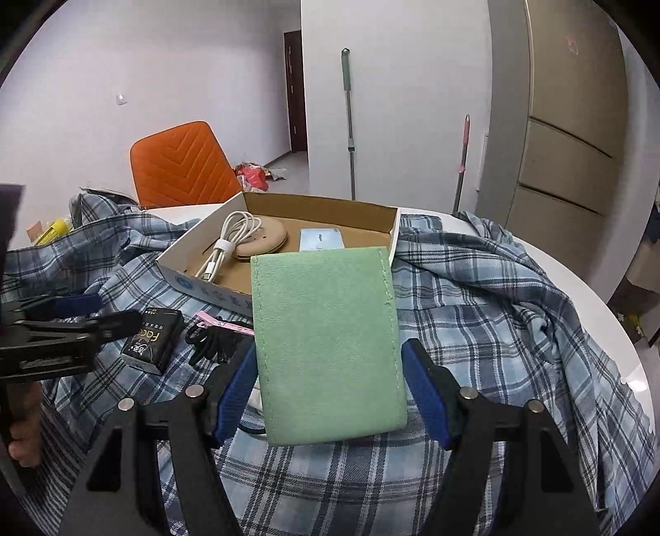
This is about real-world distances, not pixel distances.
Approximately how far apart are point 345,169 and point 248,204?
1.057 meters

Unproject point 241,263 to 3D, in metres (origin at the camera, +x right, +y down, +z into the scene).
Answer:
(-0.105, -0.015, 0.293)

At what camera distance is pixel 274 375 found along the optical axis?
10.7cm

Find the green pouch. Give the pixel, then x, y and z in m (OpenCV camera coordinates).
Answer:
(328, 346), at (0.000, 0.033, 0.113)

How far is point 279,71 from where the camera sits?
2819 mm

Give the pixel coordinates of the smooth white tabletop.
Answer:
(575, 283)

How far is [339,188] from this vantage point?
1.378m

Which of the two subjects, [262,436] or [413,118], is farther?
[413,118]

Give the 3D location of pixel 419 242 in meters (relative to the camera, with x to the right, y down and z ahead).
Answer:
(0.115, -0.042, 0.307)

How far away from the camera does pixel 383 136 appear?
113.1 centimetres

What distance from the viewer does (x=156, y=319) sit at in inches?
7.88

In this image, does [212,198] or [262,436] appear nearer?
[262,436]

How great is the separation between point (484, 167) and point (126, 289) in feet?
4.720

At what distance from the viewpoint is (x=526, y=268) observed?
200mm

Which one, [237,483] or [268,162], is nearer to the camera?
[237,483]

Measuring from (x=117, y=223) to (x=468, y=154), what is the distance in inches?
55.01

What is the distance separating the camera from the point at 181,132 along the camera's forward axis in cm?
71.5

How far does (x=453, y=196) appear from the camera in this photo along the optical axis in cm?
121.4

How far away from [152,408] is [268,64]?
154.26 inches
